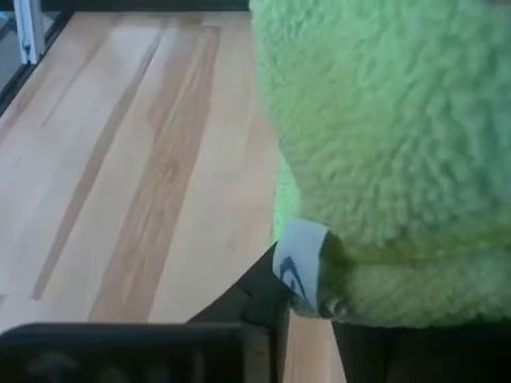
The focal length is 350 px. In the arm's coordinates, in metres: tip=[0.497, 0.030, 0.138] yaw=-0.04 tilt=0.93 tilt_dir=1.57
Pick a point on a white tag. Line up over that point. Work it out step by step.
White tag: at (287, 259)
Where the gripper would land: (307, 251)
Error right in the image: about -0.006 m
Error up in the image: about -0.016 m
Image right, in the arm's axes = (cos(yaw), sin(yaw)) = (cos(-0.04), sin(-0.04)) = (0.999, -0.040)
Image up, in the arm's axes = (-sin(yaw), cos(yaw)) = (0.040, 0.999)
Move = error right * image right + error up * image up = -0.006 * (0.999, -0.040) + (-0.016) * (0.040, 0.999) = (-0.007, -0.016) m
Target = tip + move = (0.497, 0.030) + (-0.007, -0.016) = (0.490, 0.014) m
Distance to move = sqrt((-0.007)^2 + (-0.016)^2) = 0.017 m
Already lined up (within 0.02 m)? 0.017 < 0.02, so yes
